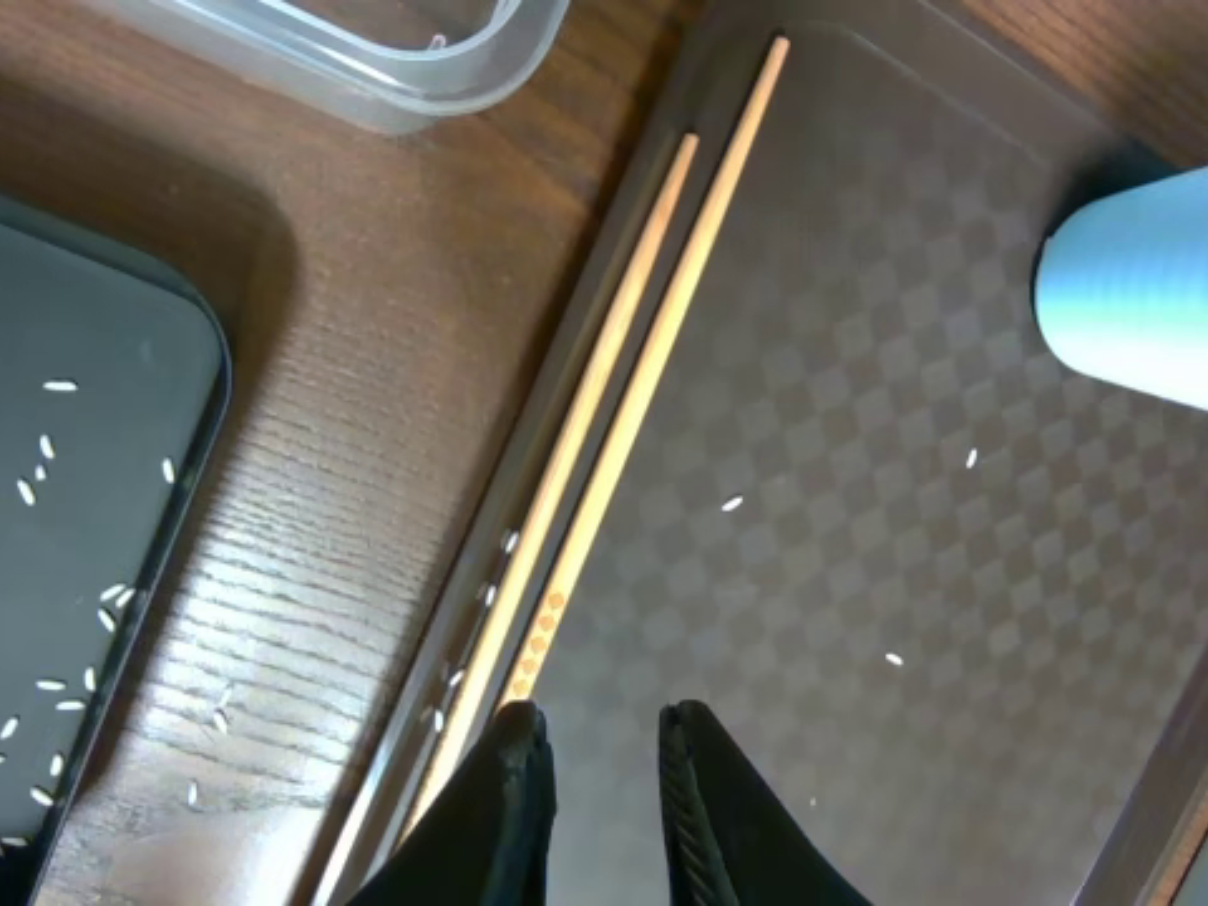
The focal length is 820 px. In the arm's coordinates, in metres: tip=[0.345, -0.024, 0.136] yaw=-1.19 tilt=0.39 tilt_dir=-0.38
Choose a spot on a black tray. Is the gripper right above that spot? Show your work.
Black tray: pixel (1078, 577)
Spot straight below the gripper: (464, 483)
Error right in the image ~ 0.216 m
Error up in the image ~ -0.044 m
Image right, in the arm's axes = (cos(yaw), sin(yaw)) = (cos(-1.19), sin(-1.19)) = (0.372, -0.928)
Image up, in the arm's axes = (-sin(yaw), cos(yaw)) = (0.928, 0.372)
Move = error right * image right + error up * image up = 0.216 * (0.372, -0.928) + (-0.044) * (0.928, 0.372) = (0.040, -0.217) m
Goal = tip + move = (0.345, -0.024) + (0.040, -0.217) = (0.385, -0.241) m
Distance to move = sqrt(0.040**2 + (-0.217)**2) = 0.221 m
Lined up (within 0.02 m)? 0.221 >= 0.02, so no
